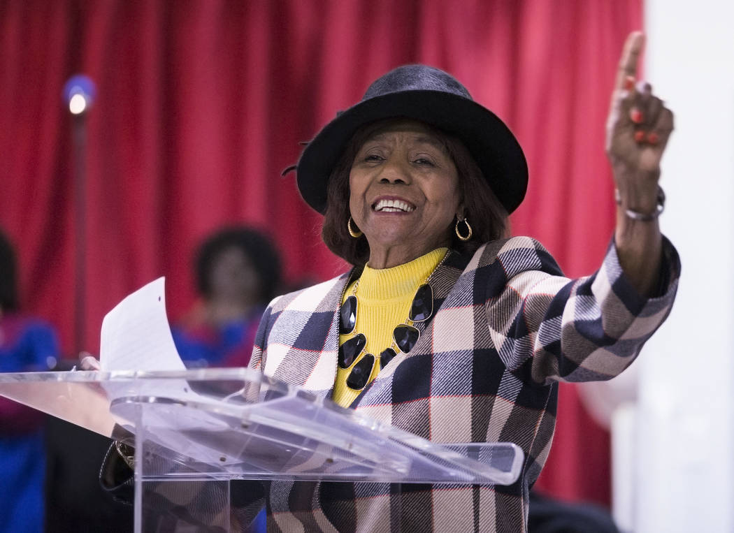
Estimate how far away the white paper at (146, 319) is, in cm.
506.2
